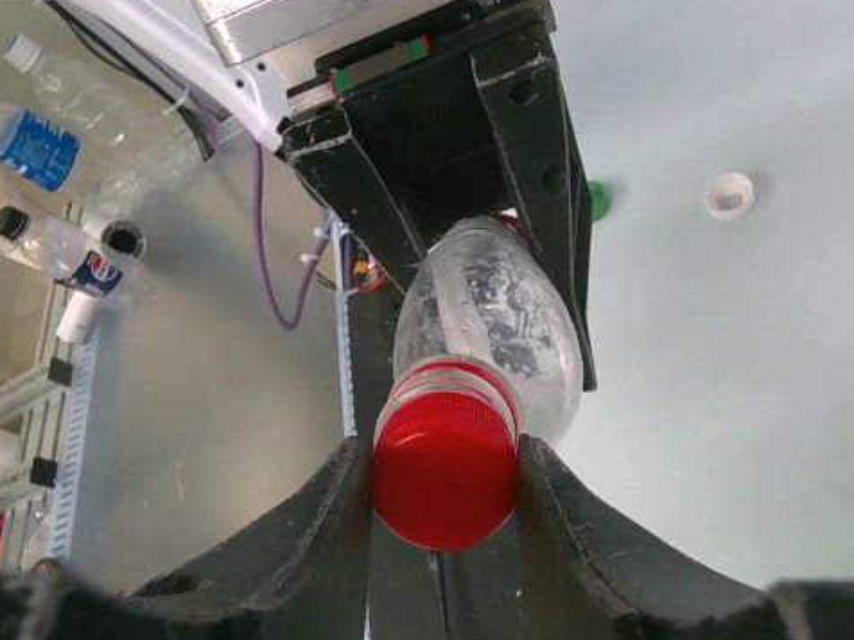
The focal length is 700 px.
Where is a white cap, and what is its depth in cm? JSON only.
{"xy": [24, 51], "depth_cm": 69.3}
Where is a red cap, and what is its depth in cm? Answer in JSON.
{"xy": [442, 475], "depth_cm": 13.9}
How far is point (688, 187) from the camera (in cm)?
48.3
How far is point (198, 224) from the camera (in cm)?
78.8
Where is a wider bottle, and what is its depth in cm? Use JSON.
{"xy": [467, 355], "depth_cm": 17.2}
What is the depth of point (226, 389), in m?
0.648
